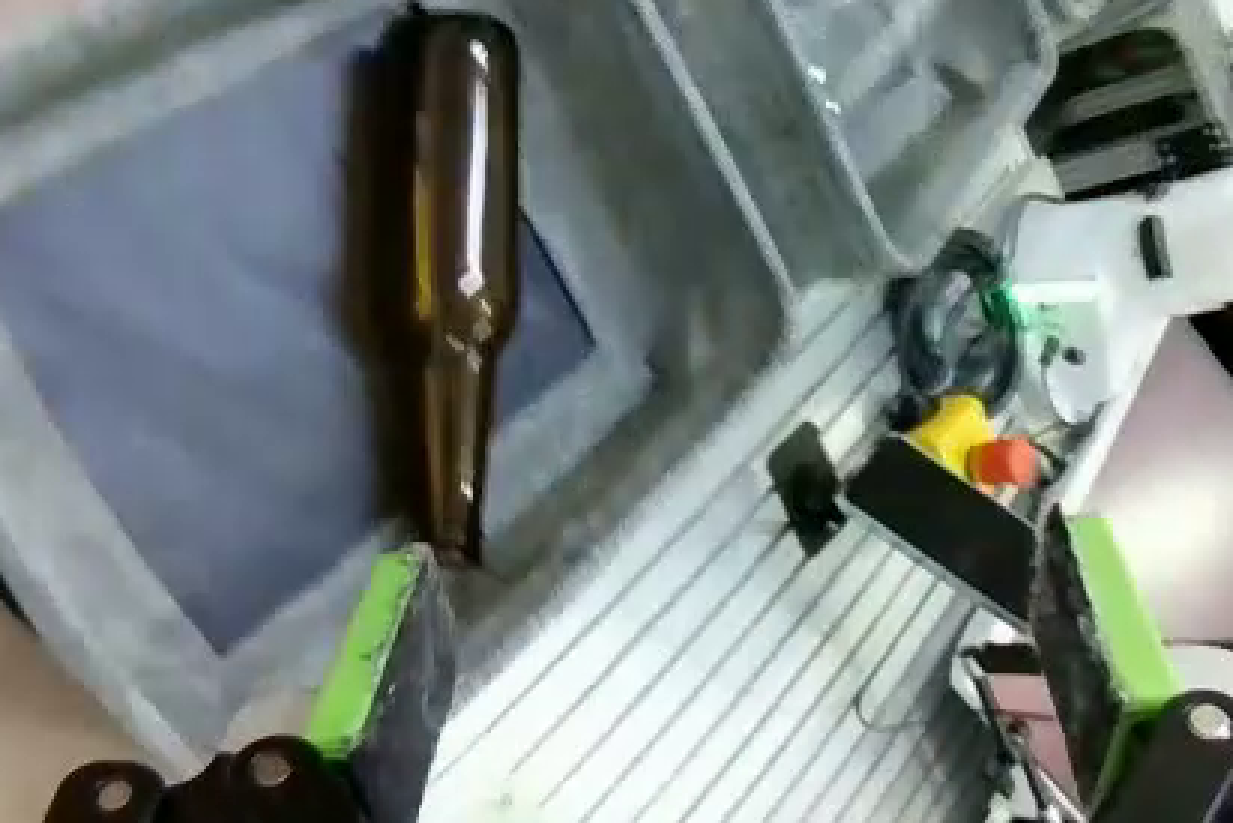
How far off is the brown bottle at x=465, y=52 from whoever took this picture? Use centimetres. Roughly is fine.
37 centimetres
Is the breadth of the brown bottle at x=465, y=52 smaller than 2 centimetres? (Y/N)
N
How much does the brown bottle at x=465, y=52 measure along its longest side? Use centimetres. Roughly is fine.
19 centimetres
